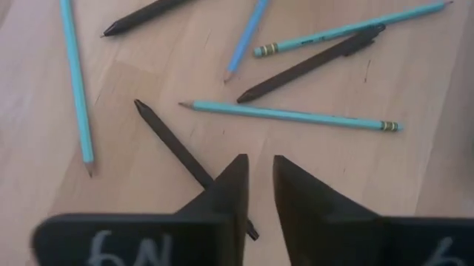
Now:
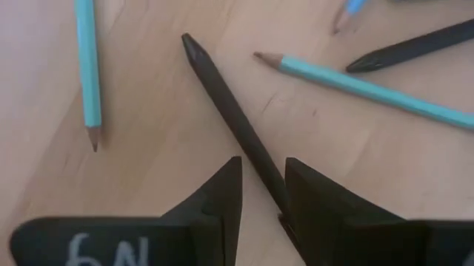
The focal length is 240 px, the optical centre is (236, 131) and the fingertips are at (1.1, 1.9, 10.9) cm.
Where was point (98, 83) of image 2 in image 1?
[89, 136]
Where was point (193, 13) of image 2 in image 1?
[141, 86]
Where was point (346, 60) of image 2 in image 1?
[236, 96]
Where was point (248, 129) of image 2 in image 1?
[184, 151]
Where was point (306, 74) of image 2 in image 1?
[211, 109]
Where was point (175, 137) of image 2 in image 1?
[139, 163]
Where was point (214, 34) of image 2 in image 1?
[154, 96]
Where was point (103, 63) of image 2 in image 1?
[91, 124]
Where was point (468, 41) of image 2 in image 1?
[310, 71]
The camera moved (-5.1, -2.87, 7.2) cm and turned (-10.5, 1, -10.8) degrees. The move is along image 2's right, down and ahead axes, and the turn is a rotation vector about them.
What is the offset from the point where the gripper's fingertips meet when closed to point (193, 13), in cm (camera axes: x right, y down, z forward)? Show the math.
Match in image 1: (141, 86)
Lens distortion: small
With the camera's turn undone = (141, 86) rotated by (10.5, -1, 10.8) degrees = (145, 19)
Shift in x = 145 - 193 = -48 px
Pixels from centre = 145 - 236 = -91 px
Depth = (focal length * move right - pixels from centre * move ahead) / shift = (240 * (-5.1) - (-91) * 7.2) / (-48) = (-1224 - (-655.2)) / (-48) = -568.8 / (-48) = 11.8 cm
Right of the camera = (x - centre x) * depth / focal length = (193 - 236) * 11.8 / 240 = -2.1 cm
Down from the camera = (y - centre y) * depth / focal length = (13 - 131) * 11.8 / 240 = -5.8 cm
Offset = (right, down, depth) - fingertips = (-2.1, -5.8, 11.8) - (1.1, 1.9, 10.9) = (-3.2, -7.7, 0.9) cm
Between the fingers? no
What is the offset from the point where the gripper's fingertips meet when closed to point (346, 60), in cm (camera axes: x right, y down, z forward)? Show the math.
Match in image 1: (236, 96)
Lens distortion: small
With the camera's turn undone = (236, 96) rotated by (10.5, -1, 10.8) degrees = (243, 50)
Shift in x = 243 - 346 = -103 px
Pixels from centre = 243 - 236 = 7 px
Depth = (focal length * move right - pixels from centre * move ahead) / shift = (240 * (-5.1) - 7 * 7.2) / (-103) = (-1224 - 50.4) / (-103) = -1274.4 / (-103) = 12.4 cm
Right of the camera = (x - centre x) * depth / focal length = (346 - 236) * 12.4 / 240 = 5.7 cm
Down from the camera = (y - centre y) * depth / focal length = (60 - 131) * 12.4 / 240 = -3.7 cm
Offset = (right, down, depth) - fingertips = (5.7, -3.7, 12.4) - (1.1, 1.9, 10.9) = (4.6, -5.6, 1.5) cm
Between the fingers? no
